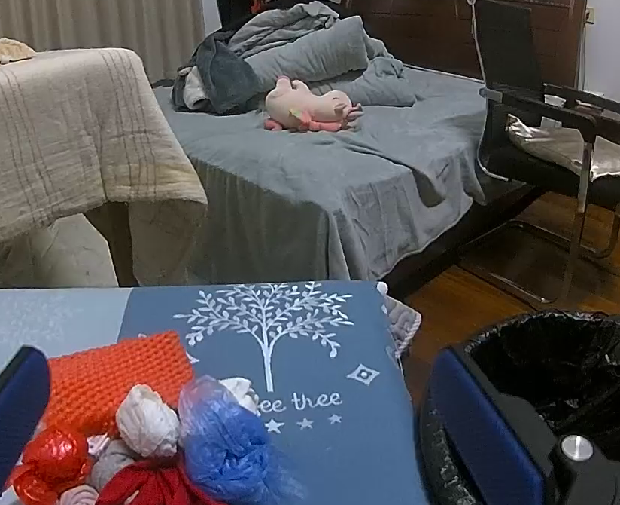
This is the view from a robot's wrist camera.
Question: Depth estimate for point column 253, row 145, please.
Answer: 1.301 m

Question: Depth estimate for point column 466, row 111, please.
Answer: 1.736 m

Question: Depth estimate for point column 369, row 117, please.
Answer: 1.574 m

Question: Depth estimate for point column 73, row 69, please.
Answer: 0.654 m

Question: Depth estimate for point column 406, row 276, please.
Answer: 1.354 m

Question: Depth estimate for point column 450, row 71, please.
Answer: 2.770 m

